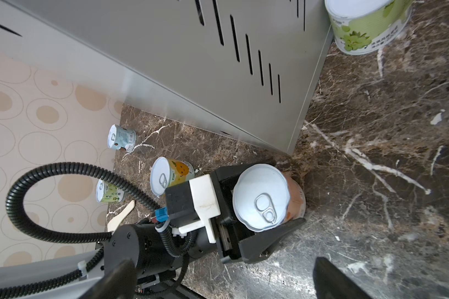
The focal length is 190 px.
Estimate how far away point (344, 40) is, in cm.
22.1
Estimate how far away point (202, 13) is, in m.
0.117
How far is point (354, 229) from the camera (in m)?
0.208
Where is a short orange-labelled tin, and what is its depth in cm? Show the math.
Pixel: (258, 191)
Edges: (254, 165), (277, 225)
Size in pixels = sqrt((277 - 254)^2 + (225 - 165)^2) = 64 px
True size: about 7.0 cm
Depth = focal length * true size / size in pixels = 190 * 7.0 / 64 = 20.8 cm
